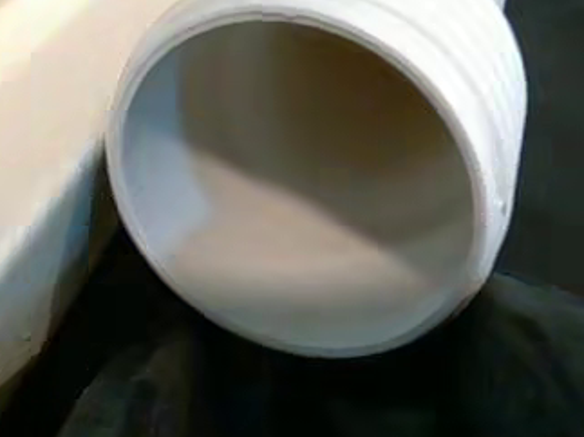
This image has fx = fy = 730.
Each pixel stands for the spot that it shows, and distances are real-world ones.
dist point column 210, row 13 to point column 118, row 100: 17 mm
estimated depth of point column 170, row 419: 71 mm
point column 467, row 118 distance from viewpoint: 71 mm
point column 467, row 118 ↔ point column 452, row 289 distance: 19 mm
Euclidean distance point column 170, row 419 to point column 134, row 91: 37 mm
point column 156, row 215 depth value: 88 mm
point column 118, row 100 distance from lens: 83 mm
